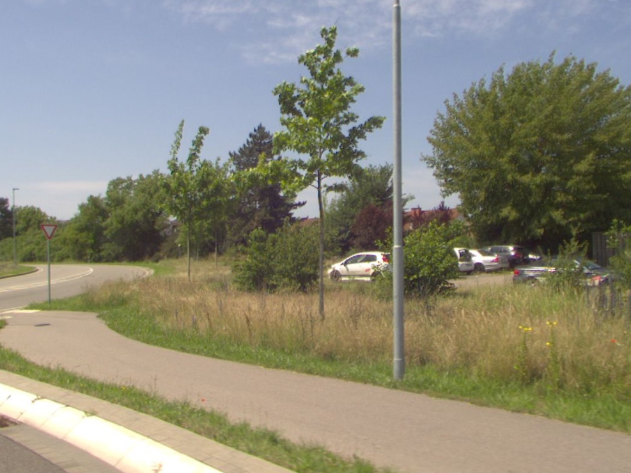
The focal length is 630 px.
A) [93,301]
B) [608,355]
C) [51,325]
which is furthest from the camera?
[93,301]

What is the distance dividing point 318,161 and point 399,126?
505 centimetres

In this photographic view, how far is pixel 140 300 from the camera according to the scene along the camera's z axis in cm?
1771

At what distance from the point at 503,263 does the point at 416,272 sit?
19322 millimetres

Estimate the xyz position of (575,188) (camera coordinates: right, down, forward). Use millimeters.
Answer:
(15476, -2722, 38211)

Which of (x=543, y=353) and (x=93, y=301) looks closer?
(x=543, y=353)

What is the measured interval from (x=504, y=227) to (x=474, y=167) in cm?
517

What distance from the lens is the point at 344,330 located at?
11.0m

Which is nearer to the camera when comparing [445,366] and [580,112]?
[445,366]

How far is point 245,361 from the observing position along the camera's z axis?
941cm

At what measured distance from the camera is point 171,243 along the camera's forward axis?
77.0 m

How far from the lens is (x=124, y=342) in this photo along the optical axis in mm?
11890

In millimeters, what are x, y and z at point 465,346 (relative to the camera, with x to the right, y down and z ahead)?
(1968, 1394, 8327)

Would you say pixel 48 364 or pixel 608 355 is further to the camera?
pixel 48 364

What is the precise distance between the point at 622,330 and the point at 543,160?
32.6m

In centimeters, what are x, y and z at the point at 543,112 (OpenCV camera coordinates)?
(1425, -743, 4014)

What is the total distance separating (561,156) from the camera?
133 feet

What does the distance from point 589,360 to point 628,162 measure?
37.5m

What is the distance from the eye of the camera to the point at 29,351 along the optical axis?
10.4 metres

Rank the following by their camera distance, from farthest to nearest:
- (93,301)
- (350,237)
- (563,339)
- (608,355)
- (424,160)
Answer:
(350,237) > (424,160) > (93,301) > (563,339) > (608,355)

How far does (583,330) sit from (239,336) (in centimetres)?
562

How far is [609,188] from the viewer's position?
44634mm

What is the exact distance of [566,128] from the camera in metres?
41.2
